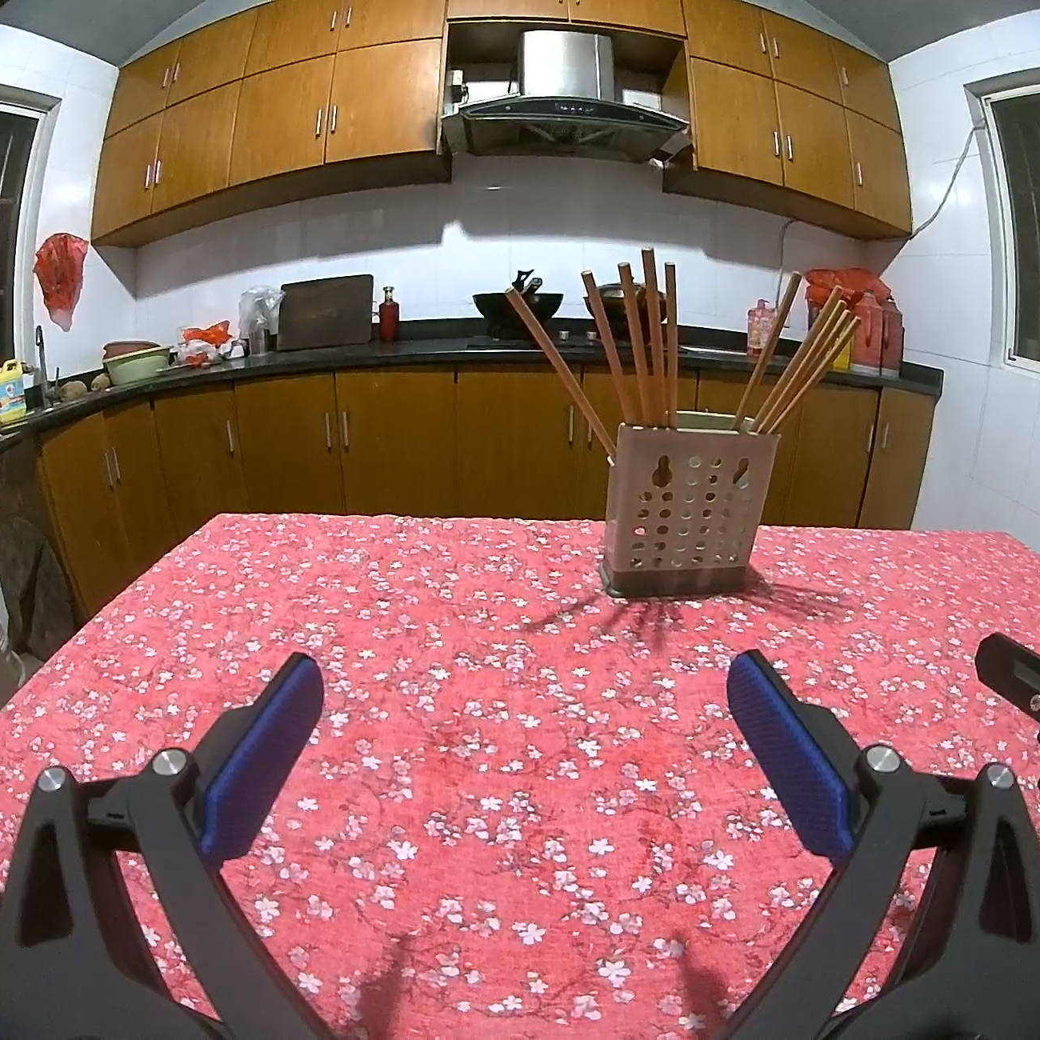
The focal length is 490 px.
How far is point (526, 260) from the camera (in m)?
1.799
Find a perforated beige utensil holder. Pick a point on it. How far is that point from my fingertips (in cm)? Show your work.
Where the fingertips would meet: at (525, 650), depth ~ 13.1 cm
Perforated beige utensil holder: at (686, 493), depth ~ 36.9 cm
Ahead = object depth - fingertip depth = 36.9 - 13.1 = 23.8 cm
Right of the fingertips ~ 12.5 cm
Down from the fingertips ~ -5.7 cm
Straight-line distance = sqrt(ahead**2 + right**2 + down**2) = sqrt(23.8**2 + 12.5**2 + (-5.7)**2) = 27.5 cm
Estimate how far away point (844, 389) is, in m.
1.478
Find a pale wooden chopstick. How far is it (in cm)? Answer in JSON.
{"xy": [518, 301], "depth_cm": 28.0}
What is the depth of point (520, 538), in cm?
50.3
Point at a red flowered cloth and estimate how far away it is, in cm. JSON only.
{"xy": [526, 825], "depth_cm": 20.3}
